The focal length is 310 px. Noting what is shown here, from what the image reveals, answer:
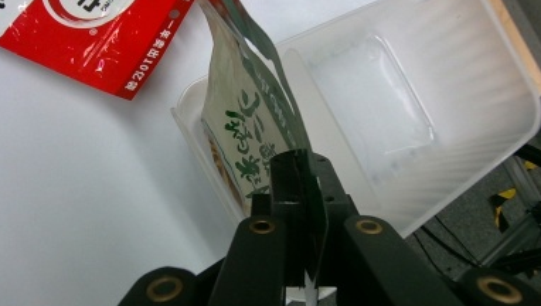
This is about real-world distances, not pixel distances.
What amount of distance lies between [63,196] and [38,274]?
5.2 centimetres

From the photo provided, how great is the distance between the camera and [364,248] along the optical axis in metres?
0.062

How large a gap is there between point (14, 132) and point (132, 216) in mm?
97

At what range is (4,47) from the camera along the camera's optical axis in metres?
0.209

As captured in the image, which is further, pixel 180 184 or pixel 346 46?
pixel 346 46

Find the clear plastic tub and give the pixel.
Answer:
[460, 122]

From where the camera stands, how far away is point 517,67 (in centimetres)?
22.7

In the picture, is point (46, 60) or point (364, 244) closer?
point (364, 244)

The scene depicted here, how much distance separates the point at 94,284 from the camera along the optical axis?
208 mm

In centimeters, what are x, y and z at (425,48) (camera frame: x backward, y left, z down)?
(-27.3, -13.8, -9.3)

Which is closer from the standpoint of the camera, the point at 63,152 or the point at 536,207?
the point at 63,152

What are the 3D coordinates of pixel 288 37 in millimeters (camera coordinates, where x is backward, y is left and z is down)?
(-277, -16, -104)

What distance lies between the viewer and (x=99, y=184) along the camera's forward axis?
8.61 inches

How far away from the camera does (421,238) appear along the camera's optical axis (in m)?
1.026

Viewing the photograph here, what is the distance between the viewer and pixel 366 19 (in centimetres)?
27.2

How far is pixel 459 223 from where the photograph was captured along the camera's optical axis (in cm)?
107.0

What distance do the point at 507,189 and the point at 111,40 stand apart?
1.378 m

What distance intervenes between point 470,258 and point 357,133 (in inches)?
41.83
